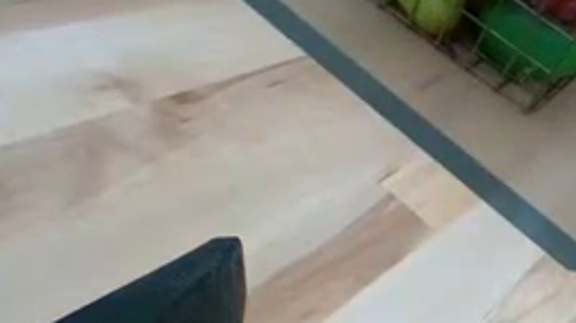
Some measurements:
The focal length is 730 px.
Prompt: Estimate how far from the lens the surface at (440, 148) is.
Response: It's 0.406m away.

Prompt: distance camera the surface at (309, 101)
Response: About 0.396m from the camera.

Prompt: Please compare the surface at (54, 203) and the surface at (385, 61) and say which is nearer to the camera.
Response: The surface at (54, 203), by the look of it.

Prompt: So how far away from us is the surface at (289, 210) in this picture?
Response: The surface at (289, 210) sits about 0.328m away.

